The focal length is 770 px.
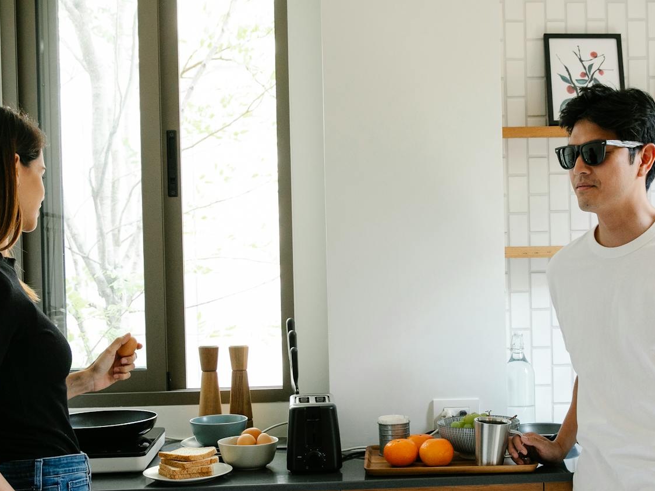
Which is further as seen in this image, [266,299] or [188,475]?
[266,299]

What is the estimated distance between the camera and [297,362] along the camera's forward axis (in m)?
2.78

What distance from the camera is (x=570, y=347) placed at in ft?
6.38

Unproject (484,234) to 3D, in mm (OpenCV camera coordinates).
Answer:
(537, -39, 2580)

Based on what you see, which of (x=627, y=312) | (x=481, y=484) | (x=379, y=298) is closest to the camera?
(x=627, y=312)

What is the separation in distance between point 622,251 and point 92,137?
206 centimetres

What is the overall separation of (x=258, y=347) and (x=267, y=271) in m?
0.30

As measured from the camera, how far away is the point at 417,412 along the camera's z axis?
2573 millimetres

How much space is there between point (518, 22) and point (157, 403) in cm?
197

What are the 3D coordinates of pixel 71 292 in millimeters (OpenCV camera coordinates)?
(-962, 182, 3023)

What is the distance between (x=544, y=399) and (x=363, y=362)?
30.3 inches

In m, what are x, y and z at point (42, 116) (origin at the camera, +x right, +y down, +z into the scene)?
(-1.06, -0.48, 3.03)

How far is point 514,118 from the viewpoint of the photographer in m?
2.86

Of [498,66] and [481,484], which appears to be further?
[498,66]

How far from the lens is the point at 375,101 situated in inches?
103

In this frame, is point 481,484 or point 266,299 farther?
point 266,299

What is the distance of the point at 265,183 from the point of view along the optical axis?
301 cm

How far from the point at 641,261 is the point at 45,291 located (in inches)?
86.8

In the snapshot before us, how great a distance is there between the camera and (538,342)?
2841 millimetres

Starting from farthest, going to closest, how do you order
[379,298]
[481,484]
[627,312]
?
[379,298] → [481,484] → [627,312]

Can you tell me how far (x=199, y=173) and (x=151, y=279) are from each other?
1.46 feet

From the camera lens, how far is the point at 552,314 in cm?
284

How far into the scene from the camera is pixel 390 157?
2604 millimetres
